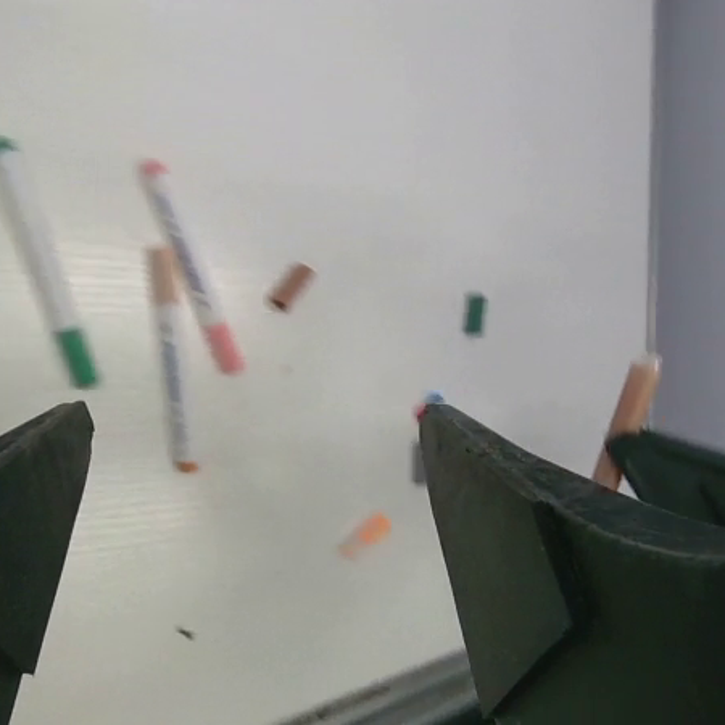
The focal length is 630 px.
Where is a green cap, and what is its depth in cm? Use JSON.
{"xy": [73, 345], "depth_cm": 31.1}
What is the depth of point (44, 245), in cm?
30.1
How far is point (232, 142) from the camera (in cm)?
36.2
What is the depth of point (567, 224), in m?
0.570
